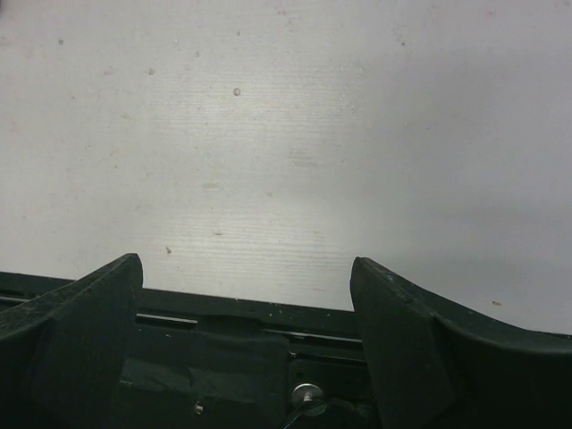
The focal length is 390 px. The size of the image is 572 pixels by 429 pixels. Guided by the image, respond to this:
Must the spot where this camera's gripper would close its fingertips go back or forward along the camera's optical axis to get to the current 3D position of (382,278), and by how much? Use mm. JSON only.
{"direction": "back", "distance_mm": 30}

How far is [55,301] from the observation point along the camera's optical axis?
0.089m

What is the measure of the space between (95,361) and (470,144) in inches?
11.22

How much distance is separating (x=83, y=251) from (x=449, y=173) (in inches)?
12.90

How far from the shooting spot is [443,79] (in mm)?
292

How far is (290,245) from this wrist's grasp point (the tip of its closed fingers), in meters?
0.179

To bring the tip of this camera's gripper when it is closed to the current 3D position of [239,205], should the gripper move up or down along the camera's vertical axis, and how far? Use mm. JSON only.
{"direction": "up", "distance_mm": 26}

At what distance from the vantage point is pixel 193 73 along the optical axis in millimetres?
317

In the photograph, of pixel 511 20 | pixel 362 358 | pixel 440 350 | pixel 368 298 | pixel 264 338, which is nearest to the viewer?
pixel 440 350

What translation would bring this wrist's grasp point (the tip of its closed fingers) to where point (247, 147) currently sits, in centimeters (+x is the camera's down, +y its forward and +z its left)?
(-7.4, 17.1, 1.7)

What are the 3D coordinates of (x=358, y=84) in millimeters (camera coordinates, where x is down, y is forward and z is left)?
(-99, 300, -55)

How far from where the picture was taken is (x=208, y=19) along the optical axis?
30.9cm

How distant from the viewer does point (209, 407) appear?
359 mm

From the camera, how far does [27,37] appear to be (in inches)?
13.13

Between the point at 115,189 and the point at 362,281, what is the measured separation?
27.8cm

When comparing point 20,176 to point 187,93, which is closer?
point 187,93

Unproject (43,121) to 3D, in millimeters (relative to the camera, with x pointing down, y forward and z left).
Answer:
(-87, 343, 227)

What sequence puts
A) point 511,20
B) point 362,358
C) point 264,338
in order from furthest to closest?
point 264,338 → point 362,358 → point 511,20

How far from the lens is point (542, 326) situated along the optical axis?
0.307 metres

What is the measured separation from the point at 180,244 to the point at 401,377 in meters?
0.269

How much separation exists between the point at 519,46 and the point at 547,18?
2.3 cm

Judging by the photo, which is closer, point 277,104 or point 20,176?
point 277,104

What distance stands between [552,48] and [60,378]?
1.116 ft

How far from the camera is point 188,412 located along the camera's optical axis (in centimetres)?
36.3

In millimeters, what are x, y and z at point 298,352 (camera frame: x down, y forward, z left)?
(118, 334, -10)

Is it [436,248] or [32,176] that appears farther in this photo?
[32,176]

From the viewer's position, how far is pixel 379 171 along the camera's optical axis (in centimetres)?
30.8
